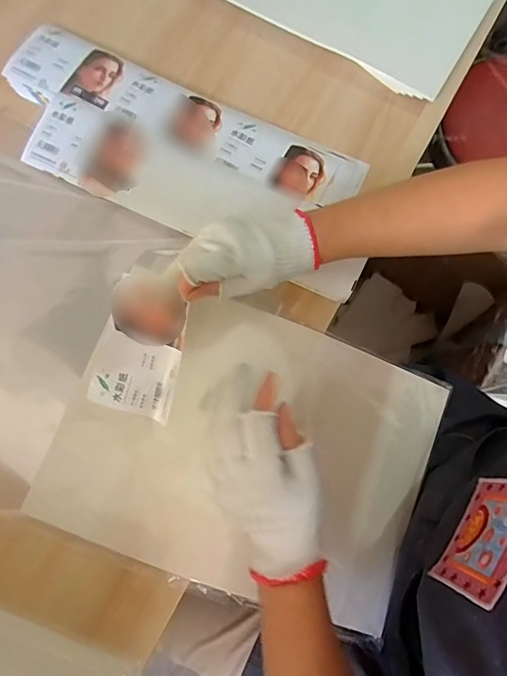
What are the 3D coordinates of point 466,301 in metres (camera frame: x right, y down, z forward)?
(0.468, -0.081, 0.987)

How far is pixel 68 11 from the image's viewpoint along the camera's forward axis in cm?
58.4

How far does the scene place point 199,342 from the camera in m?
0.442

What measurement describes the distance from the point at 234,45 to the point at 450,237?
0.379m

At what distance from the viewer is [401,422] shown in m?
0.479

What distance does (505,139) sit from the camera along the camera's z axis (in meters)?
0.866

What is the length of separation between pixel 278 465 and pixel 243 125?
38.4 centimetres

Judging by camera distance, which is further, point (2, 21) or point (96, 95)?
point (2, 21)

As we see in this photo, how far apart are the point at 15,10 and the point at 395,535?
78.4 cm

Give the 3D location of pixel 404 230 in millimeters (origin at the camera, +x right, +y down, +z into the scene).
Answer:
(132, -94, 392)

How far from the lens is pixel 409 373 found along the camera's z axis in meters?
0.485

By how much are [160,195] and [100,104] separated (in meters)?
0.136

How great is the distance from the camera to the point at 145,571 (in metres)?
0.407

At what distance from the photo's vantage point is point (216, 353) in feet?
1.471

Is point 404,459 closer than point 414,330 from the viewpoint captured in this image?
Yes

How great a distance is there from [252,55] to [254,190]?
197 millimetres

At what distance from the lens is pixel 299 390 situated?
18.27 inches

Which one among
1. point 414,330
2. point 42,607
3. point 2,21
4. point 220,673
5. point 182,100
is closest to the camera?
point 42,607

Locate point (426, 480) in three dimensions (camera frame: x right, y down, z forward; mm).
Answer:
(185, 153, 481)

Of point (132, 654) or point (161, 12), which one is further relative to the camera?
point (161, 12)

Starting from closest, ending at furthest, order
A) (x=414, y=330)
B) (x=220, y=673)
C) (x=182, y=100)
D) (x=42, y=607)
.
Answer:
1. (x=42, y=607)
2. (x=220, y=673)
3. (x=182, y=100)
4. (x=414, y=330)

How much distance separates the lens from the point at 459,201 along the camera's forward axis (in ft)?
1.172

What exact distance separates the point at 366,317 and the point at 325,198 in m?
0.775
